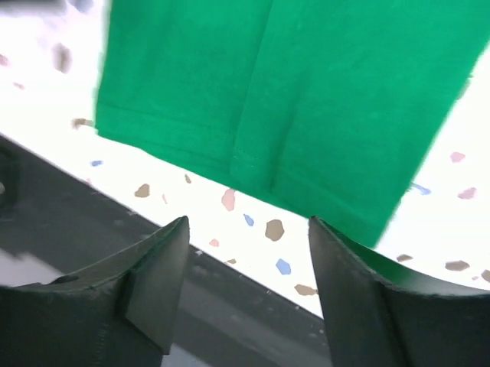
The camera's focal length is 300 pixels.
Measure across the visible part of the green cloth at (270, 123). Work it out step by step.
True span ≈ 23.8 cm
Edge pixels: (96, 123), (441, 123)
Span in pixels = 441 - 96 = 345 px
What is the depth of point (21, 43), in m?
0.228
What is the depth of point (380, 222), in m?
0.194
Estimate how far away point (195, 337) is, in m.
0.278
